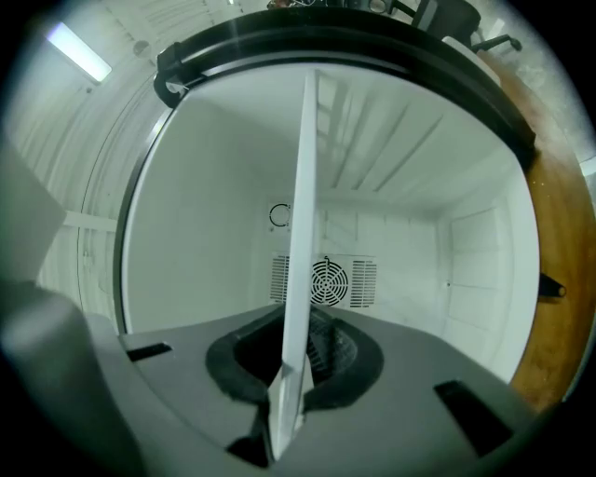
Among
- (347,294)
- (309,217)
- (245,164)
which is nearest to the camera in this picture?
(309,217)

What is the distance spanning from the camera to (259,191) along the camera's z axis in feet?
0.830

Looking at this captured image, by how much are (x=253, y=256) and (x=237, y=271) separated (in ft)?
0.158

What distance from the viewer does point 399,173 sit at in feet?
0.589

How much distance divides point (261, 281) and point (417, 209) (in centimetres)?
36.6

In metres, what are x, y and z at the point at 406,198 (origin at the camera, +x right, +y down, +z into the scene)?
(0.223, -0.075, 0.239)

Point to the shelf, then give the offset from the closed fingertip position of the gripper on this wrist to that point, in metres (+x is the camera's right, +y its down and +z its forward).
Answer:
[304,233], offset (0.011, -0.054, -0.028)

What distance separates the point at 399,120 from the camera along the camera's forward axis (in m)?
0.100

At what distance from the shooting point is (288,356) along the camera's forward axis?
6.6 cm

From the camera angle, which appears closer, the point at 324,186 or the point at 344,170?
the point at 344,170

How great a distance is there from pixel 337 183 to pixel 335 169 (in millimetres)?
40

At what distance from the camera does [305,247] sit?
0.077 metres

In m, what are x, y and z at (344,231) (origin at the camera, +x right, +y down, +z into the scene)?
(0.089, -0.008, 0.257)

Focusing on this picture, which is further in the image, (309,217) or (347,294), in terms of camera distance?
(347,294)

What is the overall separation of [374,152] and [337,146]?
50mm

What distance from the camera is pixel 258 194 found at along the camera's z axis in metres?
0.255

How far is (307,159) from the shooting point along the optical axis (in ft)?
0.278

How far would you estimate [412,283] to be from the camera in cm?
23.9
